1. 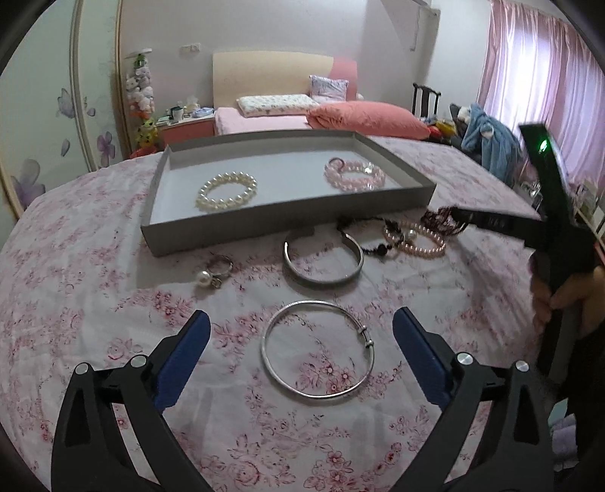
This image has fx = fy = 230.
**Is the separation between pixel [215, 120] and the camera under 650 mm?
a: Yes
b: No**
b: No

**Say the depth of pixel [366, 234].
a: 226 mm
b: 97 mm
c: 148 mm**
a: 226 mm

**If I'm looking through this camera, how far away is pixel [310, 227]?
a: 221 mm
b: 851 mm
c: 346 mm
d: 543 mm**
a: 221 mm

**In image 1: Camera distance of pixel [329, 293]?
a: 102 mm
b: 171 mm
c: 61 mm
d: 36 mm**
b: 171 mm

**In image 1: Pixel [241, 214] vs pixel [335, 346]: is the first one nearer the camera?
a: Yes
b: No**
b: No

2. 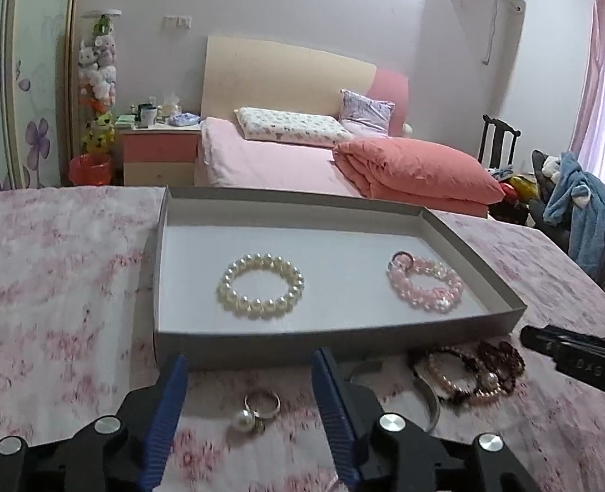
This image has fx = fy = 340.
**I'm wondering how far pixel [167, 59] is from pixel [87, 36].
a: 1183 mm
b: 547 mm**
b: 547 mm

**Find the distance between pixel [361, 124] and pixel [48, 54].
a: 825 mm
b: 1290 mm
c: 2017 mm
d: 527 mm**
c: 2017 mm

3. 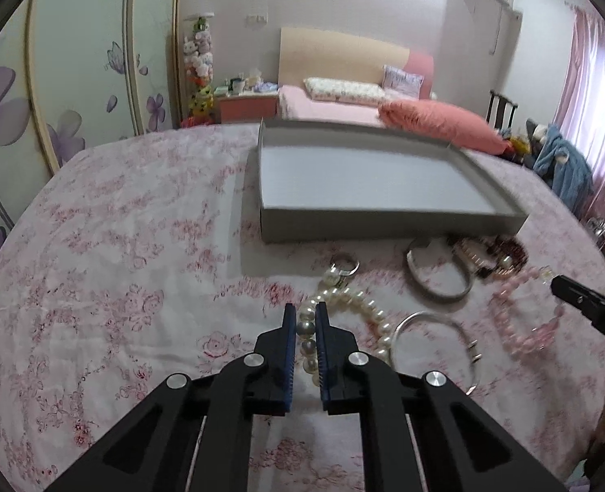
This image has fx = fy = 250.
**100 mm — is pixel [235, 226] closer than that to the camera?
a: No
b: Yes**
a: No

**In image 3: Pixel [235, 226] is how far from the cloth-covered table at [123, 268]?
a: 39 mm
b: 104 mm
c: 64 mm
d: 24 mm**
b: 104 mm

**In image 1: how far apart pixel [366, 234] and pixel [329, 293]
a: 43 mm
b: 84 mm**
b: 84 mm

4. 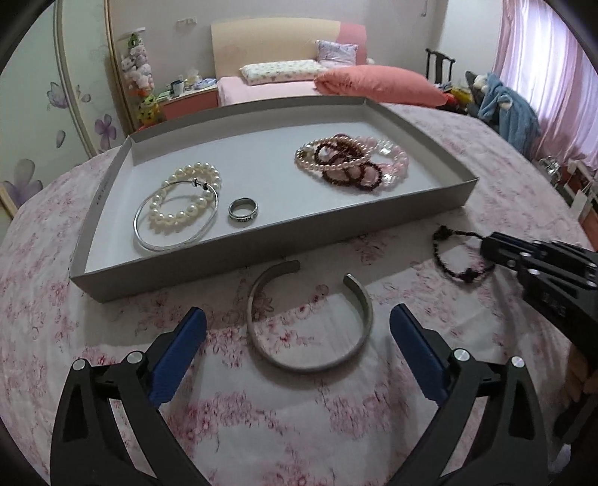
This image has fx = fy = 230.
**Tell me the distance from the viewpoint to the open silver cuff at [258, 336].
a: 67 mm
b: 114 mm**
b: 114 mm

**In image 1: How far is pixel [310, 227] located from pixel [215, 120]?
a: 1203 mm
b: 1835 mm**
b: 1835 mm

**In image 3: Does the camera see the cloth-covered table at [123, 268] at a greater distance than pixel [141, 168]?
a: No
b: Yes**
a: No

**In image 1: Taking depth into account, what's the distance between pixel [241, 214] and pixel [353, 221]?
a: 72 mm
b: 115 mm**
b: 115 mm

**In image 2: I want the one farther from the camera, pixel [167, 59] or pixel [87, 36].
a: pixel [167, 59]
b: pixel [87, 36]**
a: pixel [167, 59]

